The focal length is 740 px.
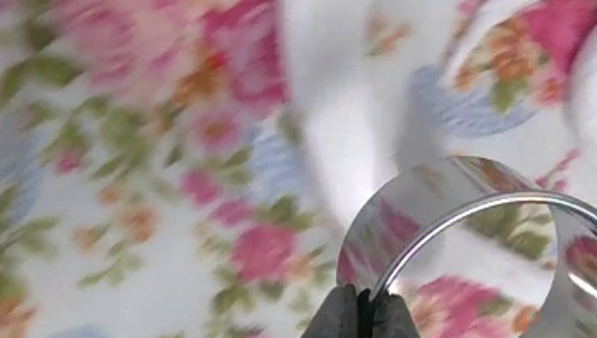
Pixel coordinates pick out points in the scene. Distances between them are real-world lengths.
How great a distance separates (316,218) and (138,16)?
69 millimetres

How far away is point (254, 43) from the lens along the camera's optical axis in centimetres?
19.4

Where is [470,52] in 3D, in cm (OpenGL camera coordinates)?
(4.8, 3.2, -20.4)

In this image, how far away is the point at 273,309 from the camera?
0.691 ft

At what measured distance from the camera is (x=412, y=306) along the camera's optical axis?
0.716ft

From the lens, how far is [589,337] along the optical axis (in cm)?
15.4

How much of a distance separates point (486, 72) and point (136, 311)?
0.382ft

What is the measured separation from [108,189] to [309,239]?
54 mm

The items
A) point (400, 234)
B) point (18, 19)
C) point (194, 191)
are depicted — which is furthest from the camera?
point (194, 191)

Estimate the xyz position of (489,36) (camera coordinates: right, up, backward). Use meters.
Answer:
(0.054, 0.037, -0.205)

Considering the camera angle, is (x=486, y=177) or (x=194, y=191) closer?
(x=486, y=177)

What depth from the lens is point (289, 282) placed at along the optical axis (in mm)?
210

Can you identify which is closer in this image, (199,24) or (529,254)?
(199,24)

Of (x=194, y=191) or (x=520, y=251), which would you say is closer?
(x=194, y=191)

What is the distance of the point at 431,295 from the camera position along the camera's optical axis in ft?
0.719

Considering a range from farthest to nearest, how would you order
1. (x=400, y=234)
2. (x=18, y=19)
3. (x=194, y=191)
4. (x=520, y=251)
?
(x=520, y=251)
(x=194, y=191)
(x=18, y=19)
(x=400, y=234)

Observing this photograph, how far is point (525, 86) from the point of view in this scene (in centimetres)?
21.0

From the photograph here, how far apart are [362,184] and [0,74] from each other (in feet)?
0.288

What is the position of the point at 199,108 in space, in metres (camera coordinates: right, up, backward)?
(-0.024, 0.015, -0.195)

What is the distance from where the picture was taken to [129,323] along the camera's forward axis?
20.5 cm

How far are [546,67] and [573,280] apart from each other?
73 mm

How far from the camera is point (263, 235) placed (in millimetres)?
205

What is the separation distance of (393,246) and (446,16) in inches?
3.27
